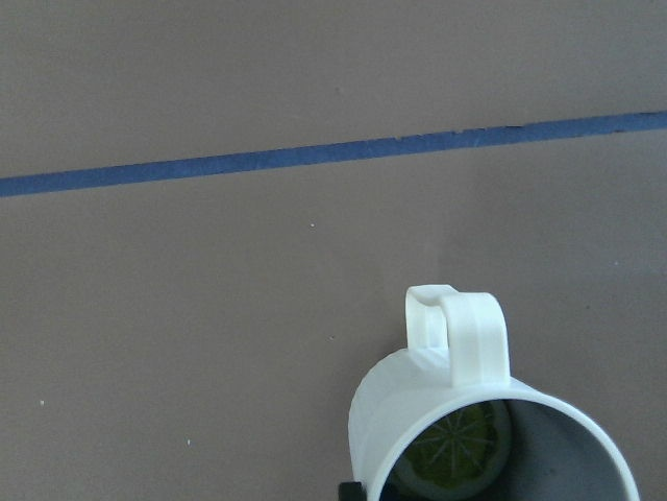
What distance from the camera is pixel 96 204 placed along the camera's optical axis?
0.254m

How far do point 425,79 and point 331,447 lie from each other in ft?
0.659

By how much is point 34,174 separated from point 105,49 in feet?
0.250

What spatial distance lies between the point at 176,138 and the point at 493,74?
173 mm

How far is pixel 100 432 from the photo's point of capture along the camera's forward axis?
25.1cm

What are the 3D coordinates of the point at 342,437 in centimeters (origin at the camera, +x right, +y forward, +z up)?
(0.4, 25.3, -9.6)

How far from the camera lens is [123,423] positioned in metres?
0.251

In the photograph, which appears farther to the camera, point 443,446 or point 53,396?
point 53,396

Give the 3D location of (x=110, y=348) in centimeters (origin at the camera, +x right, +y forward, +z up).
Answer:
(-11.6, 25.2, -4.9)

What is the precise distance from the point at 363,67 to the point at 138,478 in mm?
246

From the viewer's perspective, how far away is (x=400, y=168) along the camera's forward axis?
0.259 m

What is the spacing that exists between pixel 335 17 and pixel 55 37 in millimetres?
149

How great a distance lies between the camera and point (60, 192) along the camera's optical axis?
0.254m

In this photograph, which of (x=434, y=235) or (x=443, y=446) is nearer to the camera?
(x=443, y=446)

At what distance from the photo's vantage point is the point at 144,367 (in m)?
0.252

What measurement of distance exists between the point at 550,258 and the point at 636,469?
0.121m

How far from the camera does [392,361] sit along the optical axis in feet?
0.715

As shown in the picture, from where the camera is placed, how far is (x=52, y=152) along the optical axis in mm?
255

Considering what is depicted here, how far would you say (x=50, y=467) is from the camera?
25.0cm

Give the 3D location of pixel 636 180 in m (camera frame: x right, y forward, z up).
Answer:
(0.163, 0.261, 0.040)

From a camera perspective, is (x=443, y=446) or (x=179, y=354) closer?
(x=443, y=446)
